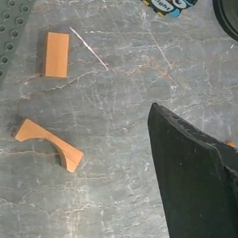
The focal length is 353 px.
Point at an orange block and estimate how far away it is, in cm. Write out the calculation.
Position in the image: (55, 55)
Edge pixels: (54, 77), (57, 32)
Size in pixels = √((57 - 54)² + (77 - 32)²) = 45 px
Physical size ≈ 5.2 cm
Distance = focal length × physical size / size in pixels = 353 × 5.2 / 45 = 40.8 cm
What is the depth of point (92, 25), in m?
0.44
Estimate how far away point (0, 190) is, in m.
0.38
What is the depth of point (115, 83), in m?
0.43
